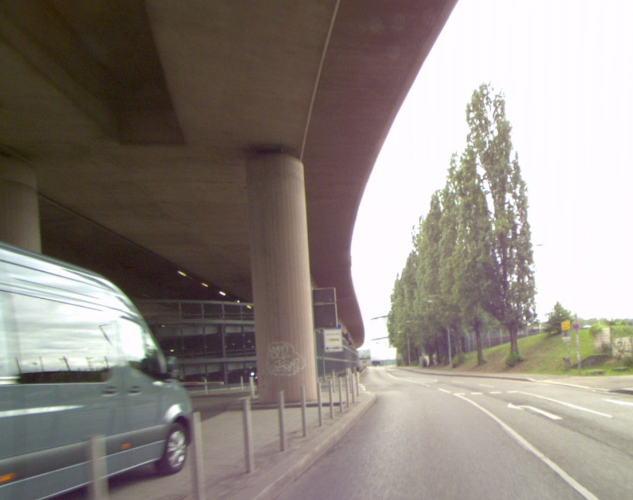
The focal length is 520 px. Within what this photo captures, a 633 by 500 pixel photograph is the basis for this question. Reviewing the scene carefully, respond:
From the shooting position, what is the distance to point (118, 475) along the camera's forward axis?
240 inches

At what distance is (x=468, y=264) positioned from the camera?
43990 mm

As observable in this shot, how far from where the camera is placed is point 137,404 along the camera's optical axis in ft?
21.7

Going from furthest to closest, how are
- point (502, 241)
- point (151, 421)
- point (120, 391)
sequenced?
point (502, 241) > point (151, 421) > point (120, 391)

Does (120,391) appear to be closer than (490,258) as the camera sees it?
Yes

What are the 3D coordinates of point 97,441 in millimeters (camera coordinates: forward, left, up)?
(5753, 2176, -1997)

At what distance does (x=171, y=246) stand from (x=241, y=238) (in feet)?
15.6

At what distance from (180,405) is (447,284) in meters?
50.5

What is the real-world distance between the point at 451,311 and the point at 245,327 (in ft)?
79.4

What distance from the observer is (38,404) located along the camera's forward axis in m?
5.07

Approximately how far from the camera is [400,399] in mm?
20010

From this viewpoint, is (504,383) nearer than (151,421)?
No

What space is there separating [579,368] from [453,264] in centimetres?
2238

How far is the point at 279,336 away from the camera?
18.2m

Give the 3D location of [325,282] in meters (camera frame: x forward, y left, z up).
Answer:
(62.14, -1.66, -3.76)

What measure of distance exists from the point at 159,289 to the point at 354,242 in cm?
2394

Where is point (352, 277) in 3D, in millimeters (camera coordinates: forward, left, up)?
(60252, -4576, -3056)

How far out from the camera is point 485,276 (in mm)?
47038

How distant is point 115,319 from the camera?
664 cm

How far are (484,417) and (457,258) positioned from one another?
3382cm

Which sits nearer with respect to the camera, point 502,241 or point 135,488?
point 135,488

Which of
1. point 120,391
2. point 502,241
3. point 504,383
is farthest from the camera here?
point 502,241

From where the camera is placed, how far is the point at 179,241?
33134 mm
